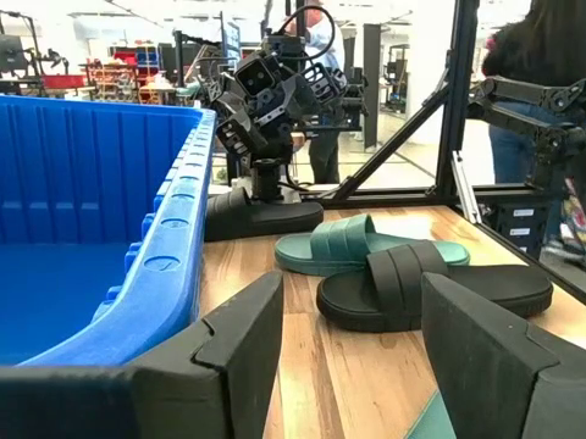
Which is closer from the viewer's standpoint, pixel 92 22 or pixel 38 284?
pixel 38 284

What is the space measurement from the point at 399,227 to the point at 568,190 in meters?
0.445

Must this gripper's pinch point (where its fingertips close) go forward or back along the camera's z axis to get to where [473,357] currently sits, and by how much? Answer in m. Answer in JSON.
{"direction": "back", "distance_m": 0.034}

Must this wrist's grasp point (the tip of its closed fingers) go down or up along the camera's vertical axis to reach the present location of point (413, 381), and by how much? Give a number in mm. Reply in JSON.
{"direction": "down", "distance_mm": 121}

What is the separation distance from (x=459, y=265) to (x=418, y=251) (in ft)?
0.335

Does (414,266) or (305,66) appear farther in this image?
(305,66)

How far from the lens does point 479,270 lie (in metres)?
0.450

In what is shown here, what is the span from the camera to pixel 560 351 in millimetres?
61

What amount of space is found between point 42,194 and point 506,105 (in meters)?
0.973

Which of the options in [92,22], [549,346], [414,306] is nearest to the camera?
[549,346]

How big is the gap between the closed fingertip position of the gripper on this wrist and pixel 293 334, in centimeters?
30.9

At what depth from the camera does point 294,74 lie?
567 millimetres

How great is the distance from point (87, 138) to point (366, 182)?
531 mm

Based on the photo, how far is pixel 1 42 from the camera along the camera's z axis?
5.266 meters

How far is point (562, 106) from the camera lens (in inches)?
29.53

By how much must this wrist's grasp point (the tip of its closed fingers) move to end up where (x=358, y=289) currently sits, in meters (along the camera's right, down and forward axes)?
(0.054, 0.057, 0.324)

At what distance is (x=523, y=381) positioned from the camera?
5.9 cm

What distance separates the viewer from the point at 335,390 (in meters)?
0.328

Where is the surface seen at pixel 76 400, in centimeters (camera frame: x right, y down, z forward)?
(-1.9, 1.6, 3.6)

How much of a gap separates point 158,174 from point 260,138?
6.92 inches

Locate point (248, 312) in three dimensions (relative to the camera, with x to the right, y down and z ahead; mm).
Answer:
(-9, 18, 78)

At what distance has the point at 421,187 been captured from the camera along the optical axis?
2.807 feet

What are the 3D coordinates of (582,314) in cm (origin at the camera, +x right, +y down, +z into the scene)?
(32.6, 10.6, 41.5)

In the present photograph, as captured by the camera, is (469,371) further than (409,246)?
No

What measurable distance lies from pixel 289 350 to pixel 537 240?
0.709 meters

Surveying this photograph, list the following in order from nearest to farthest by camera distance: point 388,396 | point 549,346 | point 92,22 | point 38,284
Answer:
1. point 549,346
2. point 388,396
3. point 38,284
4. point 92,22

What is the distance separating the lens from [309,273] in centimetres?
51.6
